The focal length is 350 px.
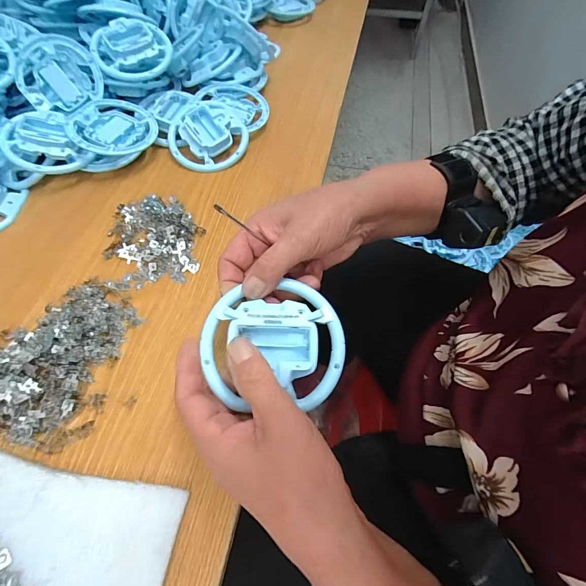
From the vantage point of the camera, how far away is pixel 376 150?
1690mm

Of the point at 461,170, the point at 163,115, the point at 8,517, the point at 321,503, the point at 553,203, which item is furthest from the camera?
the point at 163,115

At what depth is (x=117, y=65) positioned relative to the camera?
451mm

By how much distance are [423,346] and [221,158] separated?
35.1 centimetres

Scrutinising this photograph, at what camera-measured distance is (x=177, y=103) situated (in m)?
0.48

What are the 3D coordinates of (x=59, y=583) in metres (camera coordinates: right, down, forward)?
(-0.152, 0.188, 0.221)

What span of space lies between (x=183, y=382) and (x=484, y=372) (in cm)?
23.2

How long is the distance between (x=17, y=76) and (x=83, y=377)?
42.6cm

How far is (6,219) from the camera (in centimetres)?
40.1

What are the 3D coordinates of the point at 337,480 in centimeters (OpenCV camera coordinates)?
(2.4, 10.2, 19.0)

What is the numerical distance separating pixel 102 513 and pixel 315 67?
68.0cm

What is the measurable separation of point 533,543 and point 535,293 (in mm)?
157

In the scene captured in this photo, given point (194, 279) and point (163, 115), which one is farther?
point (163, 115)

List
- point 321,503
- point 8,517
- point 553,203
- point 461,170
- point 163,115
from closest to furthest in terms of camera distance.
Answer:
1. point 321,503
2. point 8,517
3. point 461,170
4. point 553,203
5. point 163,115

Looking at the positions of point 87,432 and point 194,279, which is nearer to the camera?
point 87,432

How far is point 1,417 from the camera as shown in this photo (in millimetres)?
273

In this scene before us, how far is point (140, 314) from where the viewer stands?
12.97 inches

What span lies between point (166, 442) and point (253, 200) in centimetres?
28.2

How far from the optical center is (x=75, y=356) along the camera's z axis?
0.983 feet

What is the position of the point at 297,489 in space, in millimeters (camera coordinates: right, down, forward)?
(2, 103, 182)

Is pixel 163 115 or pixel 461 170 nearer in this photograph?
pixel 461 170

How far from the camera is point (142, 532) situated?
0.772 ft

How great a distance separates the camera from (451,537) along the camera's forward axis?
0.23 meters
